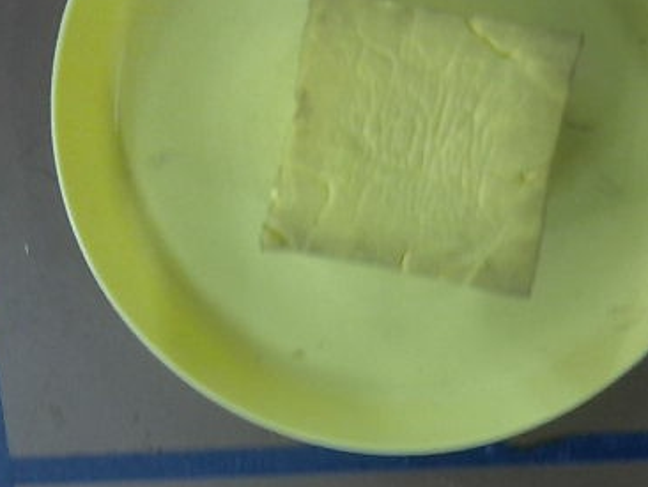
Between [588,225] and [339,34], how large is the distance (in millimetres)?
101

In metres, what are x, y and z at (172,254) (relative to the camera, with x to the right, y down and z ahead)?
(-0.043, 0.003, 0.239)

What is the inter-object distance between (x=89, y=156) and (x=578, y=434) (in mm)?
165

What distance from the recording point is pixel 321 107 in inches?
6.83

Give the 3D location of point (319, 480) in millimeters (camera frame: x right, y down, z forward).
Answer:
(-1, 74, 256)

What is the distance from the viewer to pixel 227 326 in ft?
0.789

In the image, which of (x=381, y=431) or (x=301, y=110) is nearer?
(x=301, y=110)

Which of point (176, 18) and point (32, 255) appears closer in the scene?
point (176, 18)

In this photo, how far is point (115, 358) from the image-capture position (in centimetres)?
25.2

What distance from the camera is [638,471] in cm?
24.8

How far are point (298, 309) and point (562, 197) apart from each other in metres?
0.083

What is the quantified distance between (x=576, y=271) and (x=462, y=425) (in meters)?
0.055

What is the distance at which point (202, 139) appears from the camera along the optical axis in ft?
0.768

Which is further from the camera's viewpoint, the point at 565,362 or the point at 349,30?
the point at 565,362

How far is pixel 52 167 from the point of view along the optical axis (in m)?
0.242

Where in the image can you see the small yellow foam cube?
[420, 140]

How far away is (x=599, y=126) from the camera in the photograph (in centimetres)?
22.5

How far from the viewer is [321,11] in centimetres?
17.0

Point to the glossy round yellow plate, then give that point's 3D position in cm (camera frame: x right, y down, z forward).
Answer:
[165,340], at (-4.4, 2.7, 23.0)
